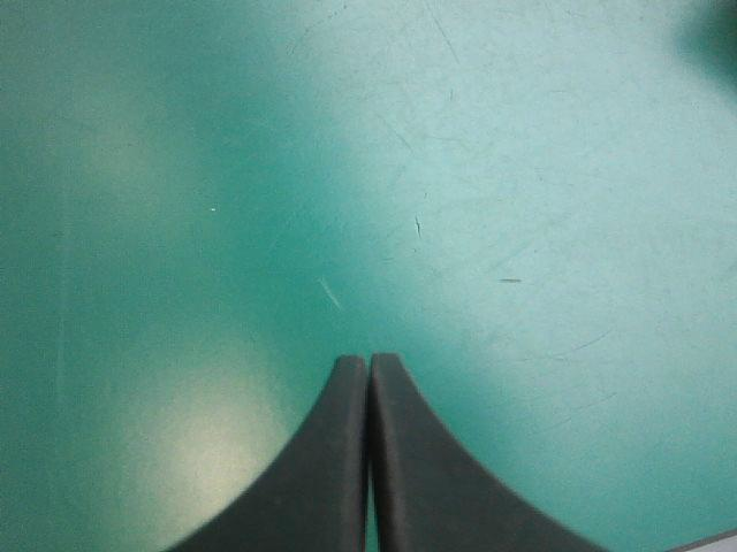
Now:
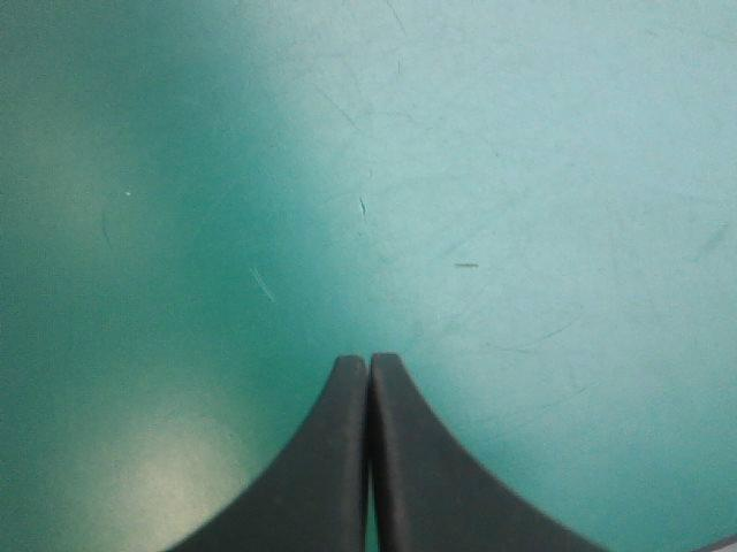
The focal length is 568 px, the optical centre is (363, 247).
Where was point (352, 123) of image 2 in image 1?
[408, 147]
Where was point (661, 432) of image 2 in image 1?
[681, 434]
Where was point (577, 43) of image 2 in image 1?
[620, 73]
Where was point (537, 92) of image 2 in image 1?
[580, 120]
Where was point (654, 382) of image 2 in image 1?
[677, 390]
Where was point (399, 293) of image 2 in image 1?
[448, 304]
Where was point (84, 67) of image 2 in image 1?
[167, 91]
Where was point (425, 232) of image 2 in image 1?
[473, 249]
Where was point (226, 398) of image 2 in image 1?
[297, 392]
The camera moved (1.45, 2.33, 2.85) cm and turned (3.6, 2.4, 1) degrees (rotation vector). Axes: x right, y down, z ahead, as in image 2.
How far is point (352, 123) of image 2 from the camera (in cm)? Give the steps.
In image 1: (408, 147)
Lens distortion: small
Corrected for the turn = (408, 147) rotated by (-3.6, -2.4, -1) degrees = (382, 183)
Disparity in y = 183 - 123 = 60 px
Pixels from centre = 183 - 247 = -64 px
Depth = (focal length * move down - pixels from centre * move ahead) / disparity = (568 * 2.33 - (-64) * 2.85) / 60 = (1323.44 - (-182.4)) / 60 = 1505.84 / 60 = 25.1 cm
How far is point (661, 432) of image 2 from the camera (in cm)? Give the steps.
In image 1: (681, 434)
Lens distortion: small
Corrected for the turn = (681, 434) rotated by (-3.6, -2.4, -1) degrees = (661, 464)
Disparity in y = 464 - 432 = 32 px
Pixels from centre = 464 - 247 = 217 px
Depth = (focal length * move down - pixels from centre * move ahead) / disparity = (568 * 2.33 - 217 * 2.85) / 32 = (1323.44 - 618.45) / 32 = 704.99 / 32 = 22.0 cm
